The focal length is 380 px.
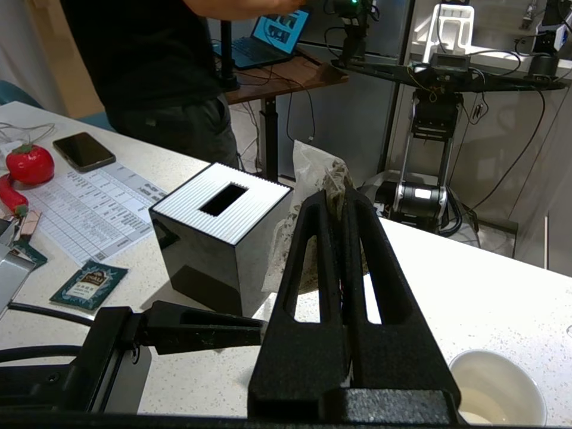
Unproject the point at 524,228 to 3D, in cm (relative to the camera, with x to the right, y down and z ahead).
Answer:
(100.5, 6.1, 154.2)

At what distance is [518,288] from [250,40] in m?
1.482

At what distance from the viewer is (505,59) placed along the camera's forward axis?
129.7 centimetres

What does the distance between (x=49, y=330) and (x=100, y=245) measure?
0.166 m

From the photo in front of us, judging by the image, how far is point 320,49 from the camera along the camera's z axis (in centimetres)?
159.8

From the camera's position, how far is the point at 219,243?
0.438 metres

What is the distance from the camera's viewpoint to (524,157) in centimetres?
148.3

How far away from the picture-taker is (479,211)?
1.711 m

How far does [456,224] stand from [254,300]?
1236 millimetres

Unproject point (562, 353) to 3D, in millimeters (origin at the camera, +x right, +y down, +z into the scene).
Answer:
(360, 182, 470)

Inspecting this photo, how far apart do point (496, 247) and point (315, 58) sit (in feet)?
3.724

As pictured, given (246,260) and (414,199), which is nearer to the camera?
(246,260)

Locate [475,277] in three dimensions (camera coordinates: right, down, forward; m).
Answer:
(0.294, 0.100, 0.572)

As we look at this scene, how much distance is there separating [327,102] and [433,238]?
120.9cm

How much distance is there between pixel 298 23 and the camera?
147.4cm

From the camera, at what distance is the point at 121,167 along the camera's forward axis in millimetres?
839

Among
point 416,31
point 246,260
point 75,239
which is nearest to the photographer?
point 246,260

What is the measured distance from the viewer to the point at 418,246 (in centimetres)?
62.8

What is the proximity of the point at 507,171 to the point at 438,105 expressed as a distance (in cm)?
55.1

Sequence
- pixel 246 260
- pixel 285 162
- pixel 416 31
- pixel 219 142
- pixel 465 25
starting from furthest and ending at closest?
pixel 285 162 > pixel 416 31 > pixel 465 25 > pixel 219 142 > pixel 246 260

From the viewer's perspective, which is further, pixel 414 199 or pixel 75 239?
pixel 414 199

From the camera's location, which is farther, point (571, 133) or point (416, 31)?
point (416, 31)

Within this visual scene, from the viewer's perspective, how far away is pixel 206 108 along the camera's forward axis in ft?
3.327
